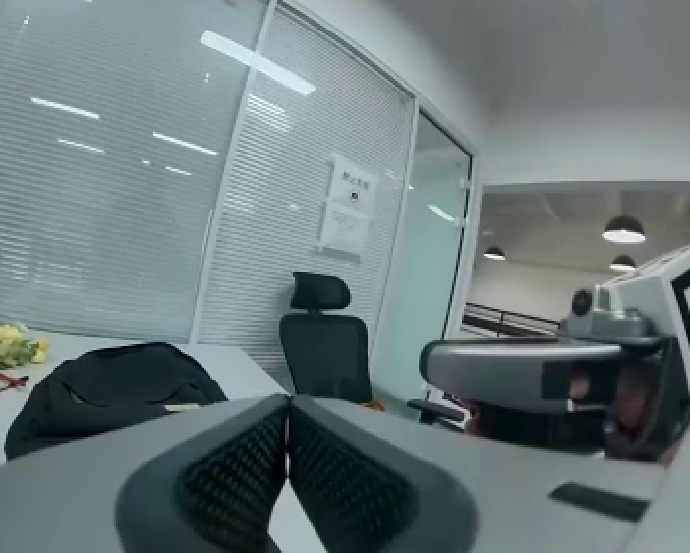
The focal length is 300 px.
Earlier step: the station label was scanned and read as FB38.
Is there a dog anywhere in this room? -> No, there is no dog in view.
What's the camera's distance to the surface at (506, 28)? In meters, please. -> 2.05
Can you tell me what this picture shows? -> It shows an office seen from a gripper's camera, with a black bag on a pale table, an office chair, glass partitions with blinds and some robotic-looking equipment on the right.
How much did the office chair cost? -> The photo can't show its price.
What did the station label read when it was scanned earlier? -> It read FB38.
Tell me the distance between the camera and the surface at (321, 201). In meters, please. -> 1.38
